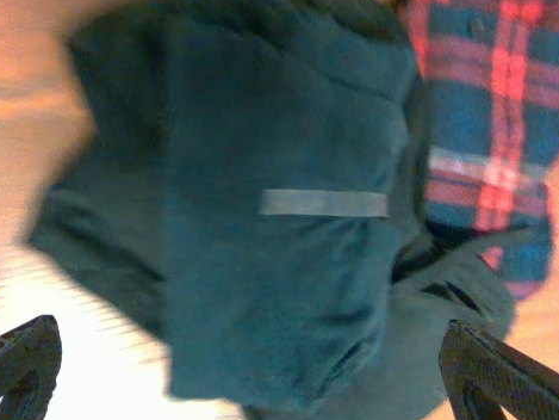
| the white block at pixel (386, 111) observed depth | Not visible |
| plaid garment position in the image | (491, 125) |
